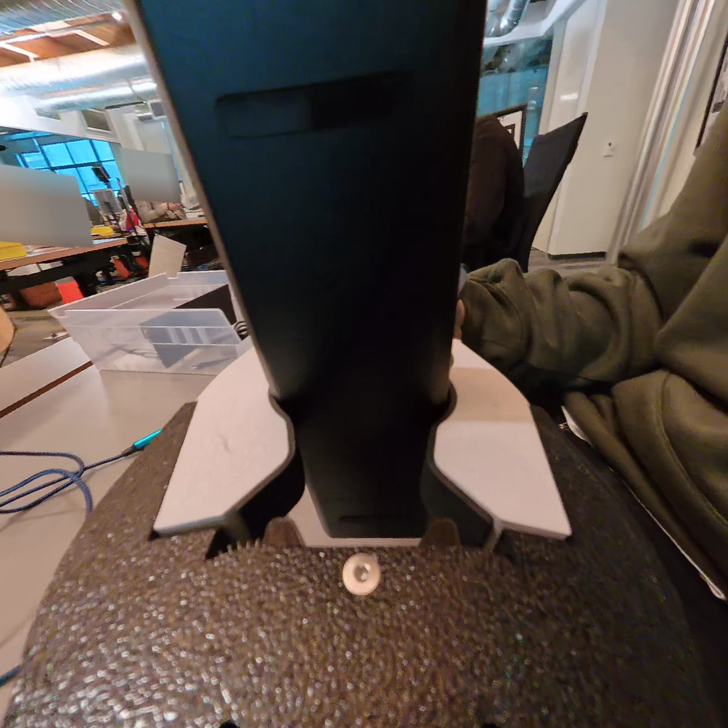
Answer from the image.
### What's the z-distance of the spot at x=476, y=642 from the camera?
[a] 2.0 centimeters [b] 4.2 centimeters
b

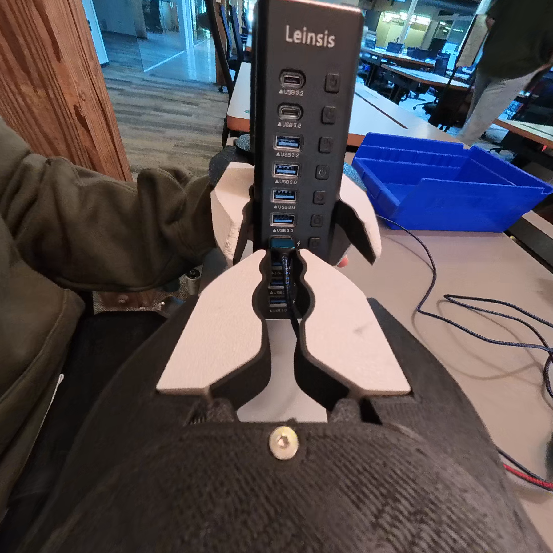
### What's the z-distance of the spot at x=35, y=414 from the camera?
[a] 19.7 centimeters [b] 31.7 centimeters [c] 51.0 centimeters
a

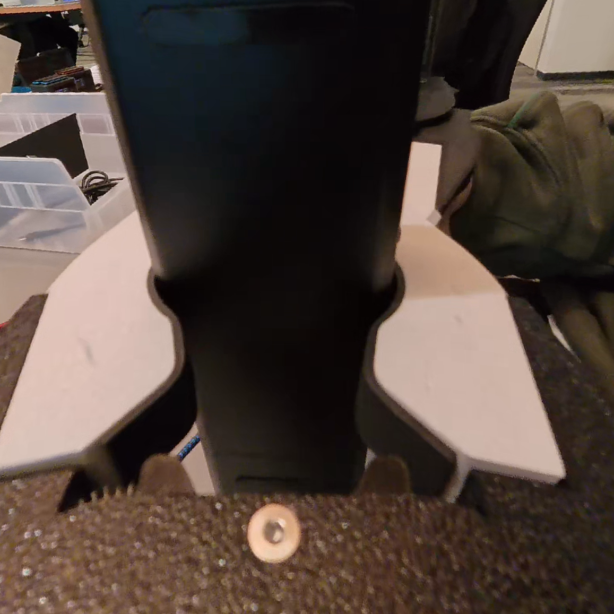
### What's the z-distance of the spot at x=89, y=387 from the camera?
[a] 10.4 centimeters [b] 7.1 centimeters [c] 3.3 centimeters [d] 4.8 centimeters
b

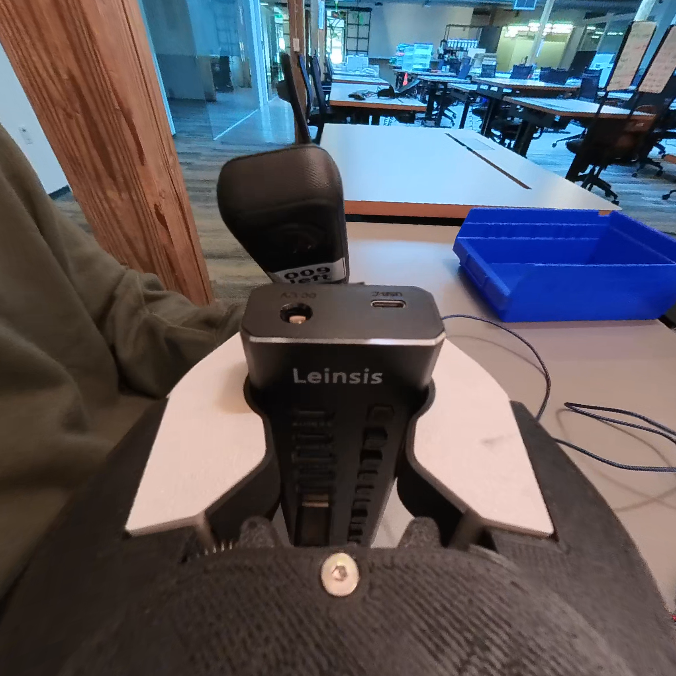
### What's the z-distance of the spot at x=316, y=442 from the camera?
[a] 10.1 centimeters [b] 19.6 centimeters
a

